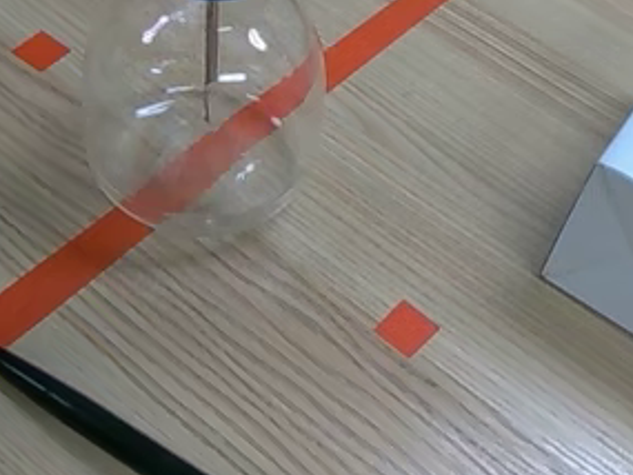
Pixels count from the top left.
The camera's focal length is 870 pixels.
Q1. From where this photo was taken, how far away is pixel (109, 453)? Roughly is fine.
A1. Approx. 31 cm

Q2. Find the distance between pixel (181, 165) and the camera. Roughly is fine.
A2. Approx. 32 cm

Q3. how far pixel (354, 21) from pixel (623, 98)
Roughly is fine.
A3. Approx. 15 cm

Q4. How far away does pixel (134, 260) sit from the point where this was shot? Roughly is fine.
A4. Approx. 36 cm

